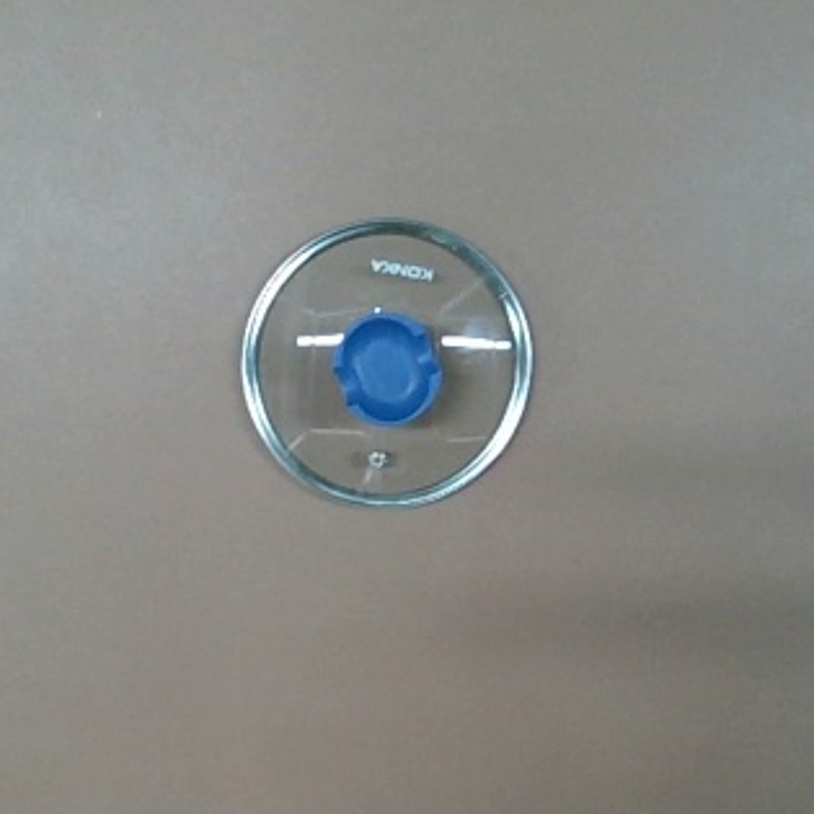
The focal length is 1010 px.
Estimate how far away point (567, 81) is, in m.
0.569
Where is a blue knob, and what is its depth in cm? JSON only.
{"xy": [386, 363], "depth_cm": 55.2}
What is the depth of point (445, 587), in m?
0.636
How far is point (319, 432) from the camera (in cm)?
61.8
